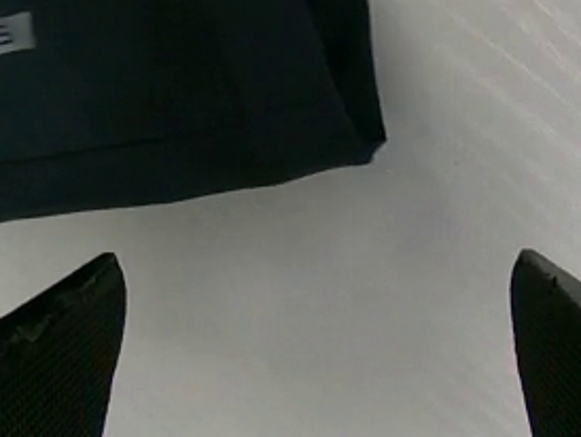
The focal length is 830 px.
Which of point (x=160, y=317) and point (x=543, y=211) is at the greater distance from the camera?

point (x=160, y=317)

Which is farther away in this picture, point (x=454, y=357) or point (x=278, y=47)?

point (x=454, y=357)

What's the camera depth reading for point (x=236, y=62)?

0.167 m

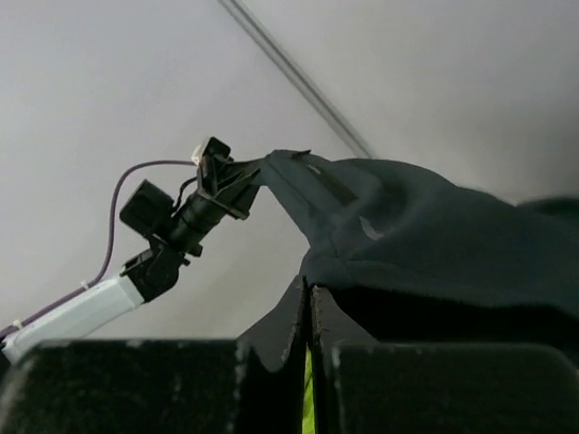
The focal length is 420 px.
What's the camera depth reading for point (x=264, y=59)?

0.905 m

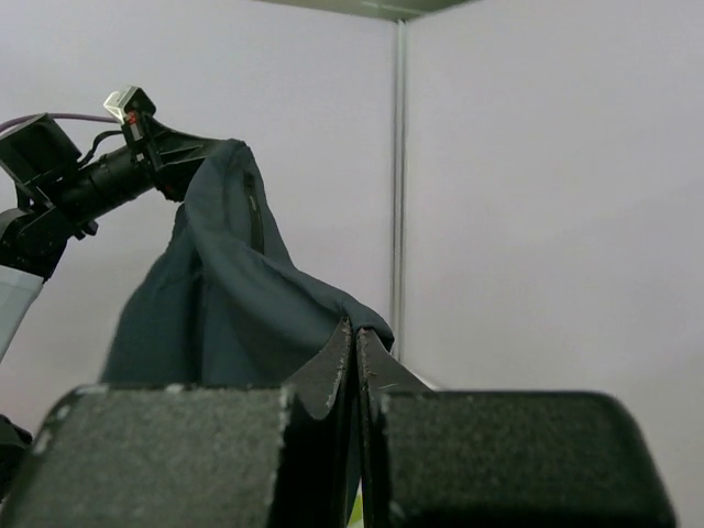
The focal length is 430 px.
What's the camera depth reading for point (x=124, y=45)?

0.733 m

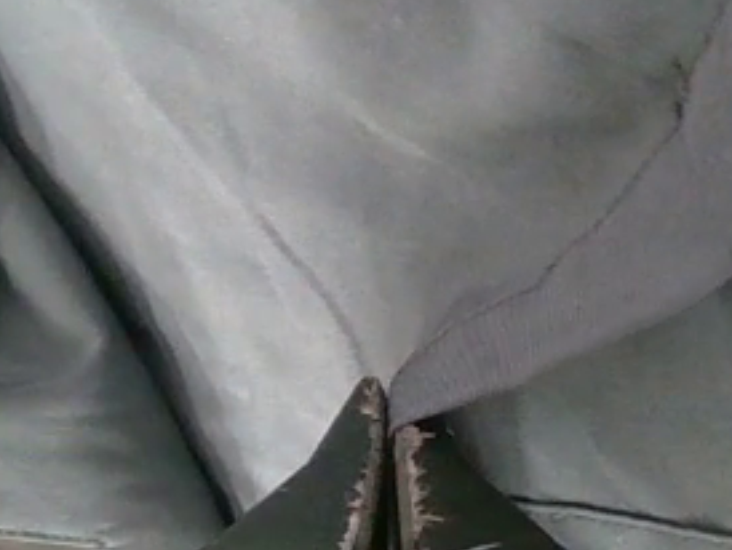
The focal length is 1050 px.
What's the camera depth reading for point (x=391, y=142)?

0.138 m

